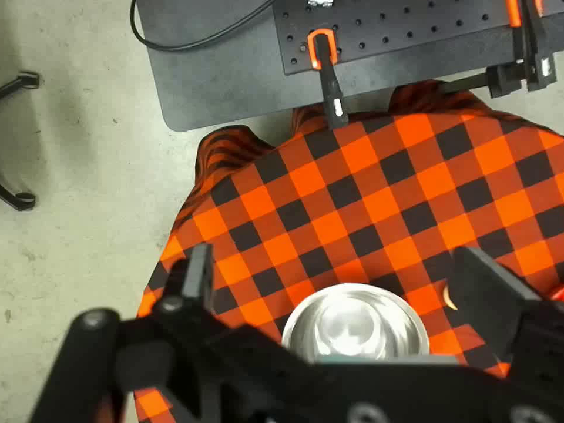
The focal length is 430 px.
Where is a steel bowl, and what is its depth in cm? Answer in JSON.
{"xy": [353, 322], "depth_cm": 66.8}
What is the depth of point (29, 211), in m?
1.575
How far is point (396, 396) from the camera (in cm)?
8.6
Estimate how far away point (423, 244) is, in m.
0.634
